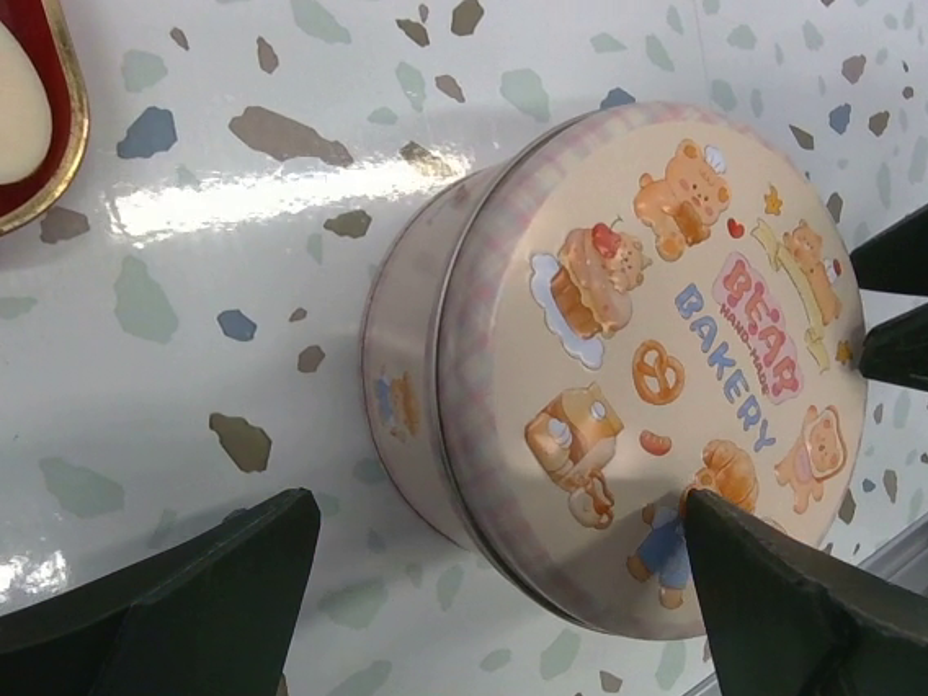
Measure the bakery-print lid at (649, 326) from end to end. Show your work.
Physical size ~ 12.5 cm
Edges: (643, 105), (658, 638)
Apparent size = sqrt((658 - 643)**2 + (638 - 105)**2) = 533 px
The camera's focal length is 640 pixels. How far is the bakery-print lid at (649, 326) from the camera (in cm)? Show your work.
Depth = focal length * physical size / apparent size = 640 * 12.5 / 533 = 15.0 cm
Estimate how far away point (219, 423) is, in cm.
16.6
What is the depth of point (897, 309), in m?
0.33
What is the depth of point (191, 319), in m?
0.16
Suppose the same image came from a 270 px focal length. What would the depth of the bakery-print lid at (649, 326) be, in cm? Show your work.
Depth = focal length * physical size / apparent size = 270 * 12.5 / 533 = 6.3 cm
